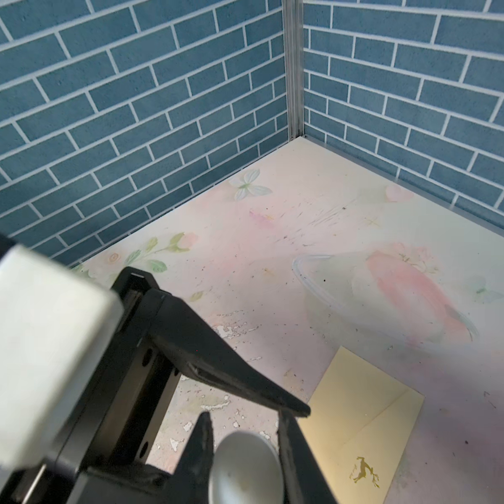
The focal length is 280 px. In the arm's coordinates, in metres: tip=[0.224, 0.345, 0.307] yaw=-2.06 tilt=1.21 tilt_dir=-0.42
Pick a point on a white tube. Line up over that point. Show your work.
White tube: pixel (244, 473)
Going straight down, the gripper lands at: (239, 426)
Gap right in the image ≈ 0.002 m
Gap up in the image ≈ -0.012 m
Image right, in the arm's axes = (cos(yaw), sin(yaw)) = (cos(-2.06), sin(-2.06)) = (-0.470, -0.883)
Image up, in the arm's axes = (-sin(yaw), cos(yaw)) = (0.883, -0.470)
Move = gap right × image right + gap up × image up = 0.002 × (-0.470, -0.883) + (-0.012) × (0.883, -0.470) = (-0.012, 0.004) m
Goal = tip + move = (0.224, 0.345) + (-0.012, 0.004) = (0.212, 0.349) m
Length of the move = √((-0.012)² + 0.004²) = 0.013 m
Already lined up (within 0.02 m)? 0.013 < 0.02, so yes
